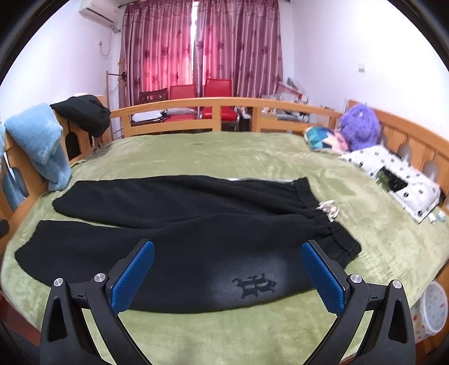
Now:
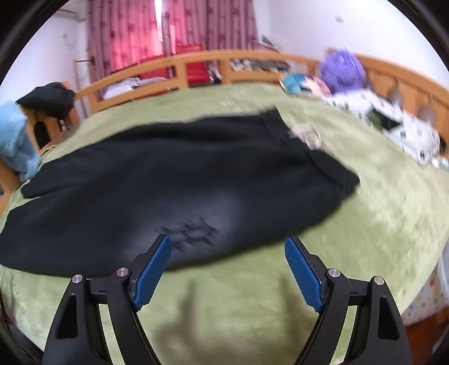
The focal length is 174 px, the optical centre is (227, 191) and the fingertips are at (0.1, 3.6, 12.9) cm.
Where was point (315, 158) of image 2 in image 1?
[332, 230]
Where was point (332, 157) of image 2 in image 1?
[344, 228]
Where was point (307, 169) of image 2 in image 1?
[327, 239]
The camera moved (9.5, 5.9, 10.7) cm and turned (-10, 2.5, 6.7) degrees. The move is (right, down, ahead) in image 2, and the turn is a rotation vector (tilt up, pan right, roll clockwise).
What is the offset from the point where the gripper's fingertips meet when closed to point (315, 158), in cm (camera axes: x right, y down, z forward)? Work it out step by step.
In image 1: (332, 230)
Lens distortion: too large to triangulate
Estimated depth ≈ 26.5 cm
Right of the camera ≈ 14.8 cm
Down from the camera ≈ -5.5 cm
Offset = (right, down, depth) − fingertips = (14.8, -5.5, 26.5) − (0.1, 3.6, 12.9) = (14.7, -9.1, 13.6) cm
Between the fingers? no
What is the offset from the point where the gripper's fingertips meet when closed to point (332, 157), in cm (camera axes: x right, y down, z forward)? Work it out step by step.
In image 1: (344, 228)
Lens distortion: too large to triangulate
Estimated depth ≈ 26.3 cm
Right of the camera ≈ 18.5 cm
Down from the camera ≈ -6.0 cm
Offset = (right, down, depth) − fingertips = (18.5, -6.0, 26.3) − (0.1, 3.6, 12.9) = (18.4, -9.6, 13.4) cm
Between the fingers? no
